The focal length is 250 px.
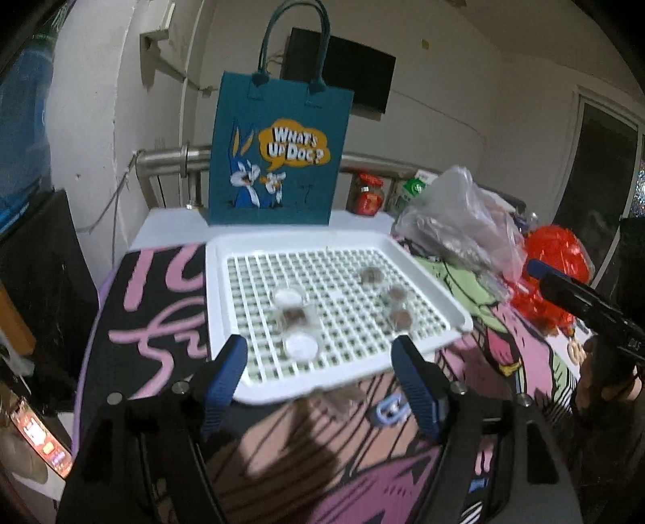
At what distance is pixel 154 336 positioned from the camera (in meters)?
0.226

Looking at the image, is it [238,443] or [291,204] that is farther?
[291,204]

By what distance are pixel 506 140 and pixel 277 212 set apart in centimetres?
277.4

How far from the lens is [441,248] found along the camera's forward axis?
19.45 inches

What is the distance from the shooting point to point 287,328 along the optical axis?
25.2 cm

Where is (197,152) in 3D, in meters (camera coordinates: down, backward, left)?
(-0.259, -0.444, 0.264)

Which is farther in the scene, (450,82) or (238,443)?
(450,82)

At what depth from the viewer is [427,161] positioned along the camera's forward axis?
201.8 cm

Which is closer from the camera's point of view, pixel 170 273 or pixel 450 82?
pixel 170 273

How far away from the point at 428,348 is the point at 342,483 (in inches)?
6.43

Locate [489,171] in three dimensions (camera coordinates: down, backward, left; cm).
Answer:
(-112.0, -211.4, -189.4)

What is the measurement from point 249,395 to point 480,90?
303.2 cm

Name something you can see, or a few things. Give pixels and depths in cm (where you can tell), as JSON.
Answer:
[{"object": "red bag", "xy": [560, 257]}, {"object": "teal cartoon tote bag", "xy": [278, 161], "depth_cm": 45.0}, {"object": "pale blue clip", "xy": [389, 409], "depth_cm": 20.1}, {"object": "white tray", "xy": [218, 250], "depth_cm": 33.6}]

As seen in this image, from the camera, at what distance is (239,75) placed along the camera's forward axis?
31.4 centimetres

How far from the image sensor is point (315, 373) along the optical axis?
0.199 metres

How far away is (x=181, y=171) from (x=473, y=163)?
2.860m

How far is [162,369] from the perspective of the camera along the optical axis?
0.654 feet

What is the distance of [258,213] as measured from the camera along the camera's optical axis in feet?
1.595
